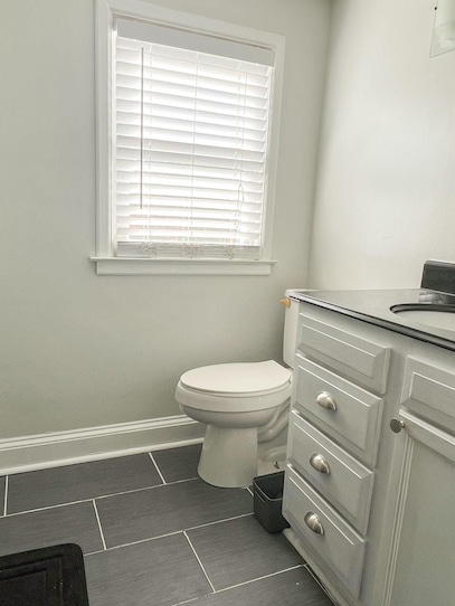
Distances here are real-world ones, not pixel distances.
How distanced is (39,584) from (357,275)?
1733 mm

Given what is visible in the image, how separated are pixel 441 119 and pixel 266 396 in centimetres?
124

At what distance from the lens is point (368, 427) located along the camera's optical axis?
1.18 meters

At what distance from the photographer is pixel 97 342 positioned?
216 cm

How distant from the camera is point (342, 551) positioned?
1.29 metres

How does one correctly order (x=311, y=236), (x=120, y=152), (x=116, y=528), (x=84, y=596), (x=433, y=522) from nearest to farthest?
(x=433, y=522), (x=84, y=596), (x=116, y=528), (x=120, y=152), (x=311, y=236)

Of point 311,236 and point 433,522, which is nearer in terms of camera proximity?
point 433,522

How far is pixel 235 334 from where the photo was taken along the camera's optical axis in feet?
7.94

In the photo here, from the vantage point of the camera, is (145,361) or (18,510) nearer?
(18,510)

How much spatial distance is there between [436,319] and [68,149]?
1576 mm

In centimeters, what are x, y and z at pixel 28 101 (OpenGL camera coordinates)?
(-79, 80, -189)

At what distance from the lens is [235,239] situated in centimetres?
234

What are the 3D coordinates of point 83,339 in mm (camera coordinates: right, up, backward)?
(-664, -171, -2129)

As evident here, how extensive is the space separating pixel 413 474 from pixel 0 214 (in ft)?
5.82

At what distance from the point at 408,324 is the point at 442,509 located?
41cm

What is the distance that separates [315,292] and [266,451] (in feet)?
3.28

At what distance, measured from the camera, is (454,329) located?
1.38 m

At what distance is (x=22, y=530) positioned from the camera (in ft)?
5.50

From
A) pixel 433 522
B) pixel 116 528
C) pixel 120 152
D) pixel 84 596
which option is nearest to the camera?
pixel 433 522

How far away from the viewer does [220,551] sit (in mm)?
1610

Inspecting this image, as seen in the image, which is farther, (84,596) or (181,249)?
(181,249)

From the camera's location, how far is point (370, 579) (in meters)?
1.20

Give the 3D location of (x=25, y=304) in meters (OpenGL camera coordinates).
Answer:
(-0.87, -0.01, -2.00)
